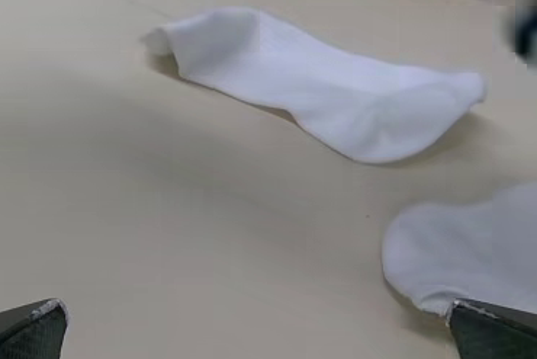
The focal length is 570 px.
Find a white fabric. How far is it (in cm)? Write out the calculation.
Location: (373, 109)
Edge pixels: (146, 39), (448, 126)
Size in pixels = sqrt((448 - 146)**2 + (126 - 39)**2) = 314 px
Physical size ~ 17.5 cm
Depth = focal length * physical size / size in pixels = 570 * 17.5 / 314 = 31.8 cm
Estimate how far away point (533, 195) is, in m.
0.26
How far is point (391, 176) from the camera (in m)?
0.28
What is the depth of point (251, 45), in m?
0.34
